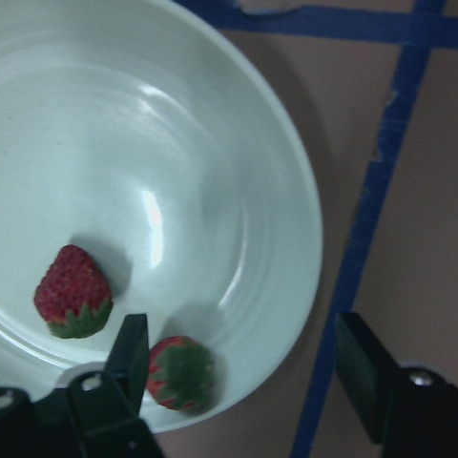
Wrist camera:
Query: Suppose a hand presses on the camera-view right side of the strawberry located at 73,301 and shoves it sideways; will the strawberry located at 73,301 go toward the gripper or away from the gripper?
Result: away from the gripper
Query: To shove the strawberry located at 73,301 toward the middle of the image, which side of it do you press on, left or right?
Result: left
